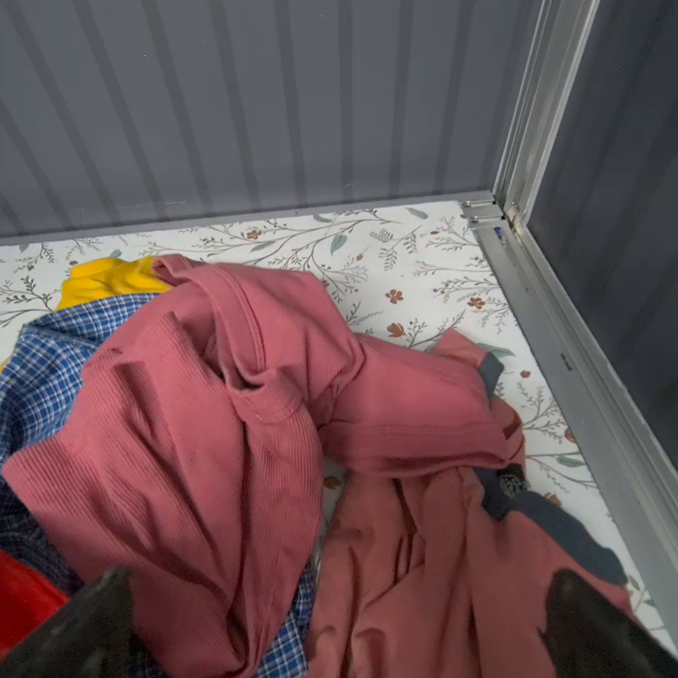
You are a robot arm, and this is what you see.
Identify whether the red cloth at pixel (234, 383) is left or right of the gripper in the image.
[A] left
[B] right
A
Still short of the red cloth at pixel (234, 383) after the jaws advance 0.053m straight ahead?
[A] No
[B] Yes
B
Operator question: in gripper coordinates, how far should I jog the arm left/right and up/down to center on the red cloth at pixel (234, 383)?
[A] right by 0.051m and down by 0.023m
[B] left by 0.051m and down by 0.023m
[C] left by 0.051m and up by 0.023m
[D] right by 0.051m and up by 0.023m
B
